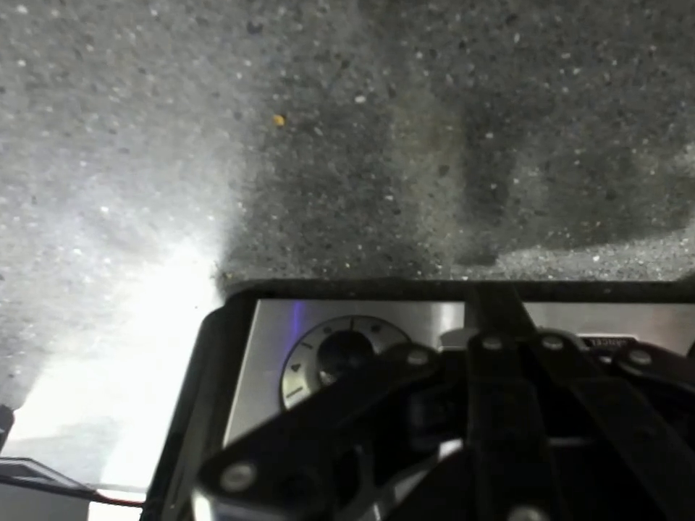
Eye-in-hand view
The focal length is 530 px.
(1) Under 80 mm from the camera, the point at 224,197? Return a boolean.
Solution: False
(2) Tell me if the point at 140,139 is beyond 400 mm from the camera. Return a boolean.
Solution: False
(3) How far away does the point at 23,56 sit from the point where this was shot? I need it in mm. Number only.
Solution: 149
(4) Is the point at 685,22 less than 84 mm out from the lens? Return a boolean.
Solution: False
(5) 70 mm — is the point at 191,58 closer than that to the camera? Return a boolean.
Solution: False
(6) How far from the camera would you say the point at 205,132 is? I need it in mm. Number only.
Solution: 163
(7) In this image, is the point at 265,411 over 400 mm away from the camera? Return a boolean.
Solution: False
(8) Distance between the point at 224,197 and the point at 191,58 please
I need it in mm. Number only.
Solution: 53
